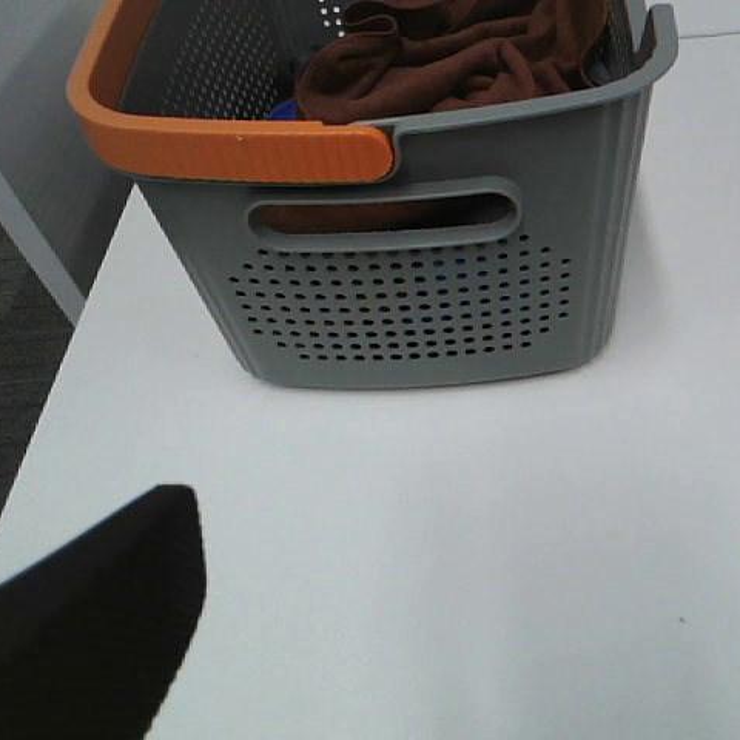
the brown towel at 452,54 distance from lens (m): 0.492
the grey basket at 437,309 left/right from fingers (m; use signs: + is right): -0.018
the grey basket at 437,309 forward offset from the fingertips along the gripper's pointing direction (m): 0.267
